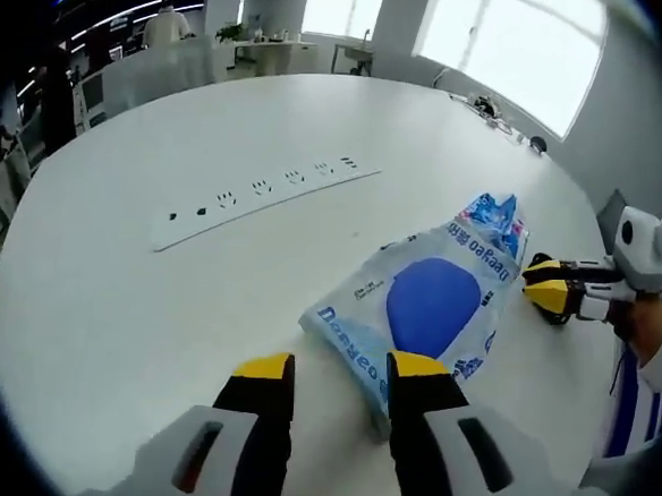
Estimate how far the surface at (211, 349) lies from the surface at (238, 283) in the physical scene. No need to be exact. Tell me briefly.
About 2 in apart.
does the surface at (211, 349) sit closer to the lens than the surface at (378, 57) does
Yes.
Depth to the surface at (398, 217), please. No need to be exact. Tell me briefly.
Its depth is about 10 in.
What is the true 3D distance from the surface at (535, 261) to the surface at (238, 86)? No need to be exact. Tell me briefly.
I'd say 30 in.
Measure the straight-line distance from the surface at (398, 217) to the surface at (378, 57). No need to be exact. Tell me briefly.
It comes to 50 in.
